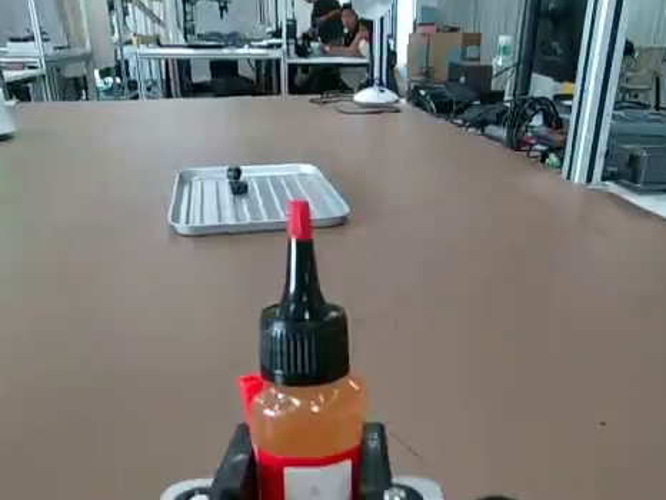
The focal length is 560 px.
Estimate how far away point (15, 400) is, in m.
0.324
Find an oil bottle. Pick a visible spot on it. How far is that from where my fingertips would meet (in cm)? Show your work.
Where the fingertips would meet: pixel (314, 446), depth ≈ 15.6 cm
Oil bottle: pixel (312, 429), depth ≈ 12.2 cm
Ahead = object depth - fingertip depth = 12.2 - 15.6 = -3.4 cm
Right of the fingertips ≈ 0.1 cm
Down from the fingertips ≈ -1.6 cm
Total distance = √(ahead² + right² + down²) = √((-3.4)² + 0.1² + (-1.6)²) = 3.8 cm
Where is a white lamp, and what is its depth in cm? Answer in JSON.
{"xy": [372, 3], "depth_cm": 149.3}
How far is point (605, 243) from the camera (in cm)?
57.4
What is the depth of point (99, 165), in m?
0.884
